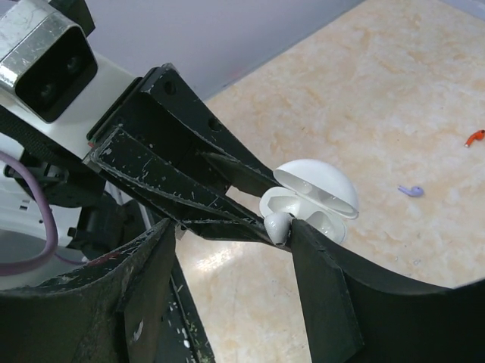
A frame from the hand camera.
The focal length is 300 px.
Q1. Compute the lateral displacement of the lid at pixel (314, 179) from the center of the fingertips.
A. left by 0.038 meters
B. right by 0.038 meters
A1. B

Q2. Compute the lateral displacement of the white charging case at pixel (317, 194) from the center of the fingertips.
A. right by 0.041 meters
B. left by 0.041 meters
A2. A

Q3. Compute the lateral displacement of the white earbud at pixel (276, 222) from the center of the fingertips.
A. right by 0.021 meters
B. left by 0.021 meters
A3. A

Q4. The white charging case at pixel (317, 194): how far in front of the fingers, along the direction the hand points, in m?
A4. 0.010 meters

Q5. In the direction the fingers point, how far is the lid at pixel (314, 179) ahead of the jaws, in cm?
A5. 1.3 centimeters

